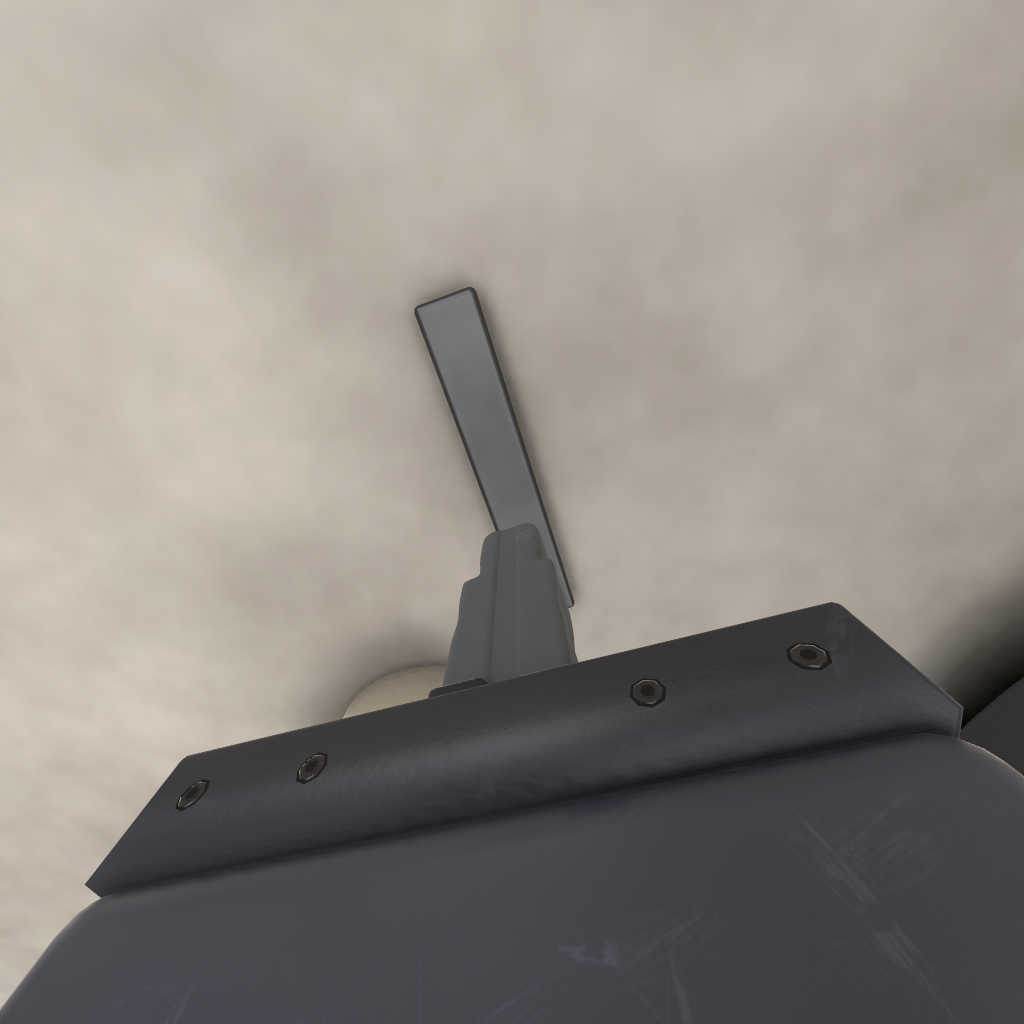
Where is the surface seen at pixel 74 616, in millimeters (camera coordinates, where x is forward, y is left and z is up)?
(269, 279, -67)

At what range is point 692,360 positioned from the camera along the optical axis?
0.686 feet

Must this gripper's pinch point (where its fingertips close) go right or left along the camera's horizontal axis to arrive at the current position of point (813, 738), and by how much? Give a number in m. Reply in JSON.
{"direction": "right", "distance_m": 0.030}

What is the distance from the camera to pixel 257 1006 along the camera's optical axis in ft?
0.13

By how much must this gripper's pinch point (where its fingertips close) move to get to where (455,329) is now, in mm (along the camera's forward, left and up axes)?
(37, 28, 97)

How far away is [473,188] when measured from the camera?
182 millimetres

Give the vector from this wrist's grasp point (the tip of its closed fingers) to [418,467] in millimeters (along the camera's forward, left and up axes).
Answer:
(75, 53, 39)

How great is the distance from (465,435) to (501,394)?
0.03m

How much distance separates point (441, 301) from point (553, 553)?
5.45 inches

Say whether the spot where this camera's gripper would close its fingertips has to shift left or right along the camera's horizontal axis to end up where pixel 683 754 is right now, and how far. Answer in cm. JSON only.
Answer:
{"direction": "right", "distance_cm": 1.8}

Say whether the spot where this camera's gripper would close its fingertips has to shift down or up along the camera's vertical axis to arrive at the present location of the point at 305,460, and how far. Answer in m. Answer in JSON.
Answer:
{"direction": "up", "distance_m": 0.042}

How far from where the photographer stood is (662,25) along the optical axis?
0.16 m

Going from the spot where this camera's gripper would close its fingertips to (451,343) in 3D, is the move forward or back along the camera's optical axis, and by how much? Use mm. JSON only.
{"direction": "forward", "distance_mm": 40}

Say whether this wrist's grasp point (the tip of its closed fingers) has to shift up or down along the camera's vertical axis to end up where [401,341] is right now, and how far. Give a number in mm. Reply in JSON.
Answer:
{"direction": "up", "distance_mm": 97}

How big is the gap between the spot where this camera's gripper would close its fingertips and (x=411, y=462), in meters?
0.10

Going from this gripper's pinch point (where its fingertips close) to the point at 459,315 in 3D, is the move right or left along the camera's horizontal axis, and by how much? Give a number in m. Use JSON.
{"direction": "left", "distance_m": 0.025}

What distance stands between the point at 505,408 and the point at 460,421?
23mm

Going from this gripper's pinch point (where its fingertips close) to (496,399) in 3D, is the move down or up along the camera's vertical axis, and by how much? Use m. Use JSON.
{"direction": "up", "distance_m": 0.069}

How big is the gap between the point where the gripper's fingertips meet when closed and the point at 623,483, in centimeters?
10.4

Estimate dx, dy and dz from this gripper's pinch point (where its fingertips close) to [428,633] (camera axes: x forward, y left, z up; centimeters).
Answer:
(11.9, 5.6, -6.5)
